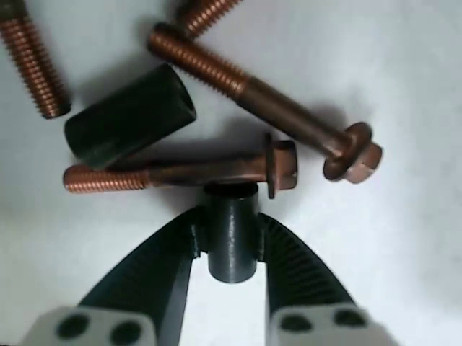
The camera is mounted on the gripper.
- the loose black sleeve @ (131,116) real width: 0.7 inches
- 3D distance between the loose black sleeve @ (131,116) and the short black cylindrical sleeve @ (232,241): 1.9 inches
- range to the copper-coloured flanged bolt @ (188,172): 4.1 inches
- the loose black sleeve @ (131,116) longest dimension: 1.4 inches
